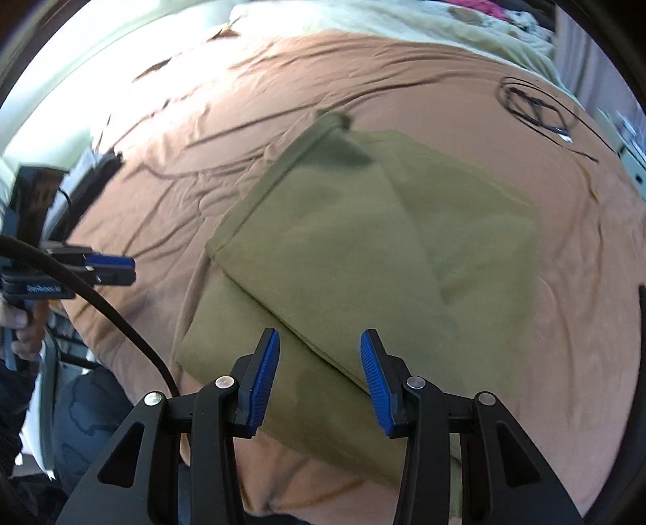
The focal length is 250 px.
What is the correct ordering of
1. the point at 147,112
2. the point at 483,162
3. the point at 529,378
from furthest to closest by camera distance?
1. the point at 147,112
2. the point at 483,162
3. the point at 529,378

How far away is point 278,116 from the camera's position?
0.38m

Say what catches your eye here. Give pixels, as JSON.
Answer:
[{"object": "pale green blanket", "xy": [403, 24]}, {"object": "black cable", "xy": [120, 323]}]

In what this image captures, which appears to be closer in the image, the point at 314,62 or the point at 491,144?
the point at 491,144

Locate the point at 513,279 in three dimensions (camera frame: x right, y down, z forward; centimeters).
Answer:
(16.7, 0.5, 17.9)

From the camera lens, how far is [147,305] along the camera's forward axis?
0.25 m

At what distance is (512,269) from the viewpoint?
18.2 centimetres

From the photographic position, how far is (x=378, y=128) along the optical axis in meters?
0.33

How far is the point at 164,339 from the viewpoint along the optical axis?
228 millimetres

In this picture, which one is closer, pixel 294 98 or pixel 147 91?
pixel 294 98

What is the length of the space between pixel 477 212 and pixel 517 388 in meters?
0.17

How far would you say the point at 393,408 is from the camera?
0.07 metres

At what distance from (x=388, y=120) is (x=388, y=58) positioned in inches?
12.15

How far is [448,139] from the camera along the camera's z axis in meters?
0.30

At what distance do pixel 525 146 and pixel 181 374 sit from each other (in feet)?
1.84

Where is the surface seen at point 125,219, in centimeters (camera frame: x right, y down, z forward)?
(-32.6, -9.2, 34.0)

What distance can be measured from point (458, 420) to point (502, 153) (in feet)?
1.26

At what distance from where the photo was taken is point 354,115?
34.7 centimetres
